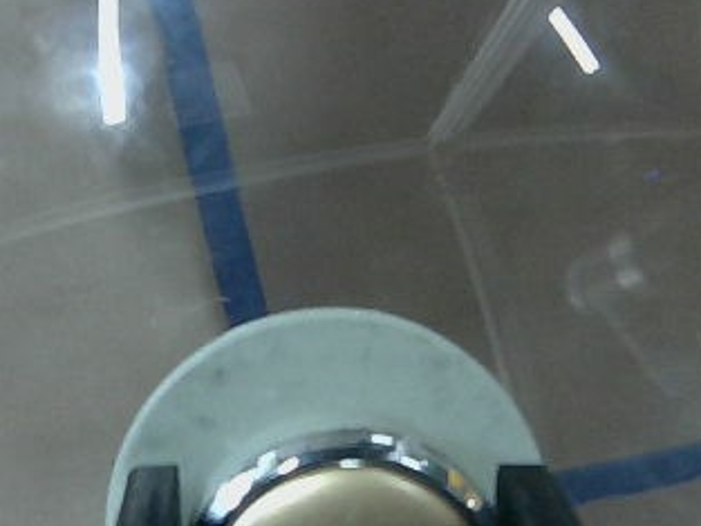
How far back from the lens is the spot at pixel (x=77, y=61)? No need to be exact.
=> It's about 23 cm away.
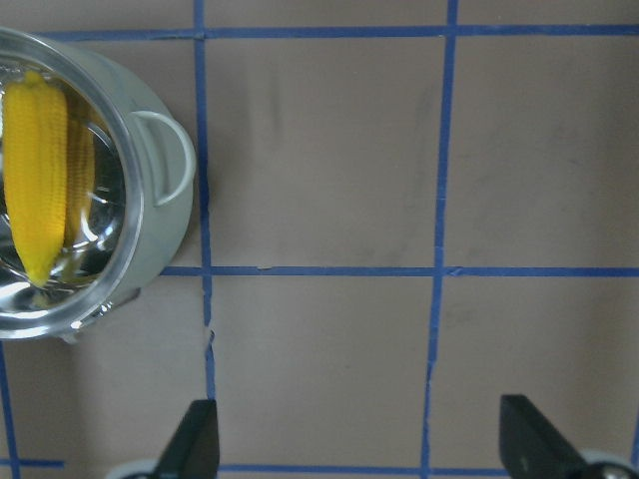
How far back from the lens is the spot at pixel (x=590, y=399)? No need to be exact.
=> It's about 50 cm away.
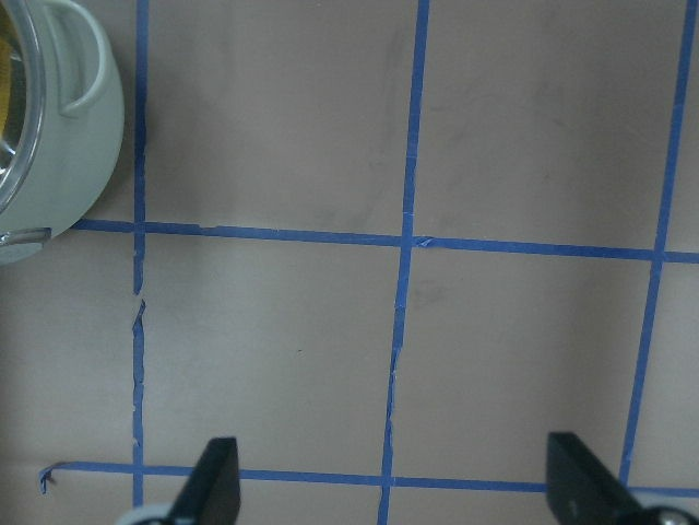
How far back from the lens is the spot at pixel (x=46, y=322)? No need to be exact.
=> It's about 47 cm away.
